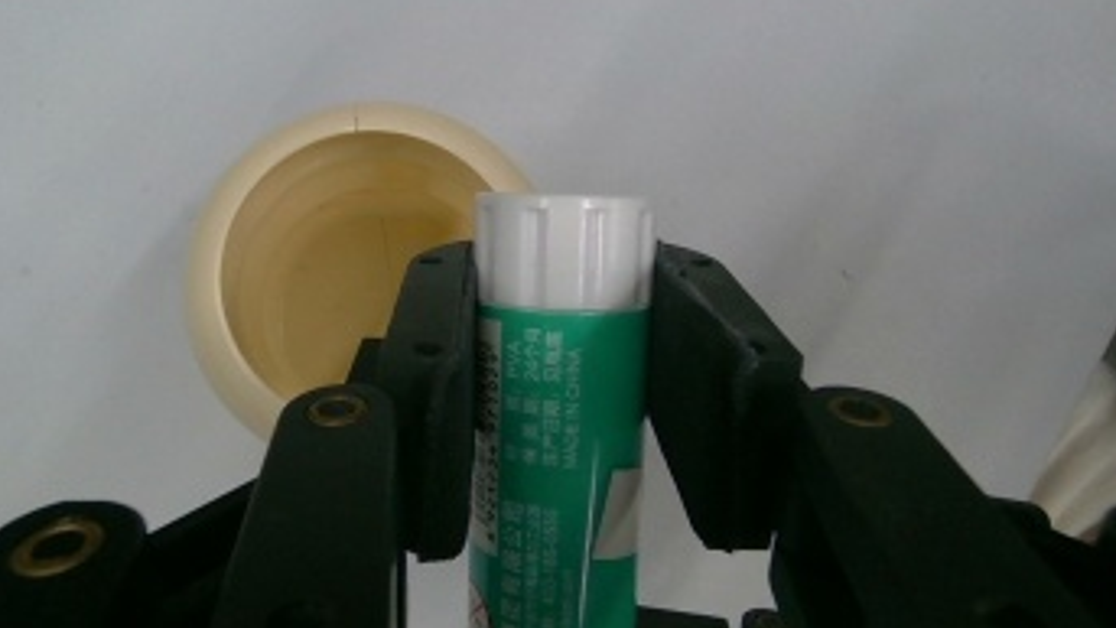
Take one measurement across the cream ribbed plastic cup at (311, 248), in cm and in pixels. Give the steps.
True size ≈ 9.2 cm
Edges: (201, 362), (441, 114)
Size in the image = sqrt((441 - 201)^2 + (362 - 114)^2) = 345 px
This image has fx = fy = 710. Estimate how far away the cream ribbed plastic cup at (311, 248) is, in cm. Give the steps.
Depth = focal length * true size / size in the image = 710 * 9.2 / 345 = 18.9 cm
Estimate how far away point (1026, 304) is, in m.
0.316
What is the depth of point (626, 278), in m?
0.099
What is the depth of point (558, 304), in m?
0.097
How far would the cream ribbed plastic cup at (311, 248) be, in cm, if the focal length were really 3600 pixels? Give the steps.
Depth = focal length * true size / size in the image = 3600 * 9.2 / 345 = 96.0 cm
